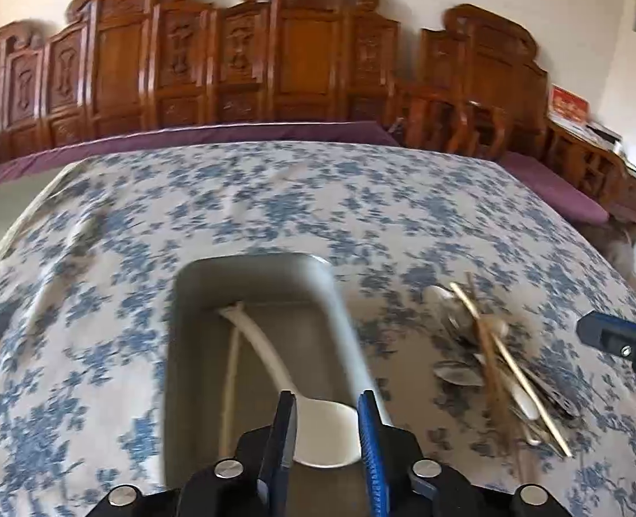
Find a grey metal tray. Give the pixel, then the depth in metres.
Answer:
[192, 338], 0.261 metres

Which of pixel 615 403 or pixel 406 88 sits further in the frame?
pixel 406 88

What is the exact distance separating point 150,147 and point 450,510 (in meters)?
1.152

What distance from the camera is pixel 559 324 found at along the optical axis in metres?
0.330

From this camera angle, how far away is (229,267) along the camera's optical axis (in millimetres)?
279

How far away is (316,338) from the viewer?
0.929ft

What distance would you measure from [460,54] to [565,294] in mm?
1295

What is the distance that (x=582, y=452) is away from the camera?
20.1 cm

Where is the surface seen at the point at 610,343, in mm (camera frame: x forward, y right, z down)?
(145, 166, 41)

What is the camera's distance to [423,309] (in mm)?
326

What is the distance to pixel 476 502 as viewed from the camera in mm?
57

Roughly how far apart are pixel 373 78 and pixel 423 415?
4.318 ft

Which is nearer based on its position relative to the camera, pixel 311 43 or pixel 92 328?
pixel 92 328

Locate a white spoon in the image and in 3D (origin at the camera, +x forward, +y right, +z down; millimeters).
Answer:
(322, 431), at (195, 3, 103)

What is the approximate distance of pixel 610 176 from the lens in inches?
41.03

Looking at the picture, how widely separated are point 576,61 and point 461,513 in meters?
2.151

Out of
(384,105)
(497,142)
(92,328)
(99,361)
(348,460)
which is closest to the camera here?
(348,460)

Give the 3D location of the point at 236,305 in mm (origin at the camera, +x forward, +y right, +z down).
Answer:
(295, -70, 39)

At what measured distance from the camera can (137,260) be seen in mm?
350
